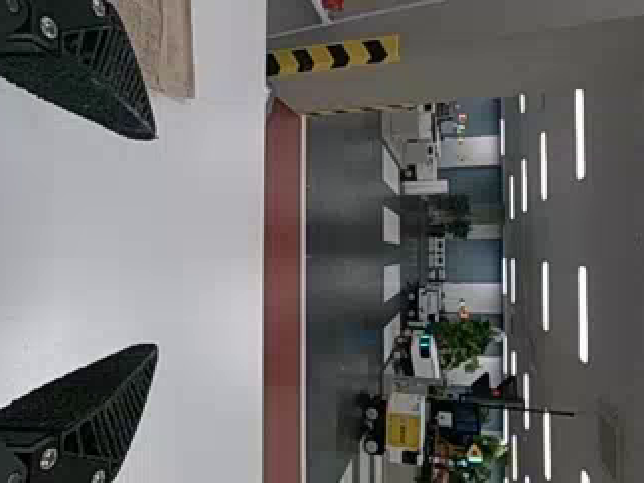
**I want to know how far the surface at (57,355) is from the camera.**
The camera is 29.7 cm from the surface at (57,355).

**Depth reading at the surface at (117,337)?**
Its depth is about 34.7 cm.

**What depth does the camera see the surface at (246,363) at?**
Its depth is about 54.4 cm.

